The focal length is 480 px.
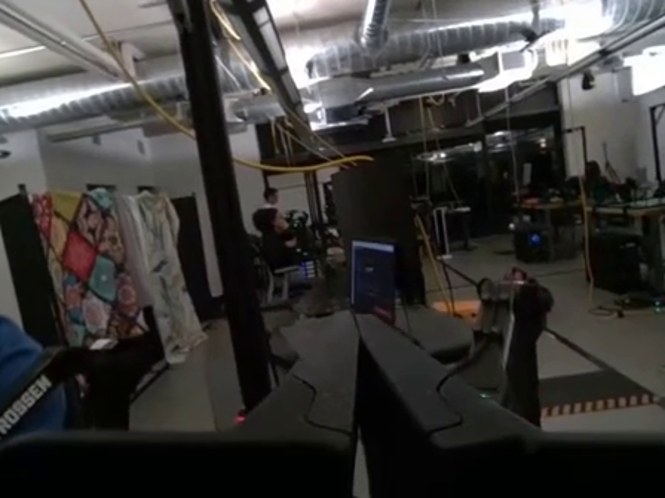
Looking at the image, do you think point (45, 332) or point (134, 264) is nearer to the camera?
point (45, 332)

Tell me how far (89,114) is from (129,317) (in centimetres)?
221.0

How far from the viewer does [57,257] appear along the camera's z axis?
10.552 ft

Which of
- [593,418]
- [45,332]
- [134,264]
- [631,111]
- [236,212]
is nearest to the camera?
[236,212]

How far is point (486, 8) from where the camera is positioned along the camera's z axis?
4.369 metres

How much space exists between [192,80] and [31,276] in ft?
10.205

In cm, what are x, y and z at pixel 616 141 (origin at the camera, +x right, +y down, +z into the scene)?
(313.3, -119.0, 546.4)

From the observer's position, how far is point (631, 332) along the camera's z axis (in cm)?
373.2

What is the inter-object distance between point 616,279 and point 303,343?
4267 millimetres

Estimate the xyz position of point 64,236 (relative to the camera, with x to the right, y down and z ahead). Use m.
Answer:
(-1.883, -0.089, 3.299)

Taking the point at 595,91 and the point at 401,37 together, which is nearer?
the point at 401,37

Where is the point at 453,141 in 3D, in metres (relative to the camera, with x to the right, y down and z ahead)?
(1.481, -1.327, 6.041)

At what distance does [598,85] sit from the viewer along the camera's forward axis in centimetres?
548.6

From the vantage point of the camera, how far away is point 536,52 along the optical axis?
530.4 centimetres

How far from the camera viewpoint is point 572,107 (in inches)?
221.07

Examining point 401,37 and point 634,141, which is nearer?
point 401,37

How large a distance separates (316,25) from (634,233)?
3.458m

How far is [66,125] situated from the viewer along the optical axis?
501.8 cm

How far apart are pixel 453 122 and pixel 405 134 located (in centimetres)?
58.7

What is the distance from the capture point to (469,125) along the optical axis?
597.7 cm

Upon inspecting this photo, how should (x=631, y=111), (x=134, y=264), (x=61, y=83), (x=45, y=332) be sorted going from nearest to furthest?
(x=45, y=332), (x=134, y=264), (x=61, y=83), (x=631, y=111)

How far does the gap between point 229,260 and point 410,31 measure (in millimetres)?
4328

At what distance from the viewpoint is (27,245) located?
3064 mm
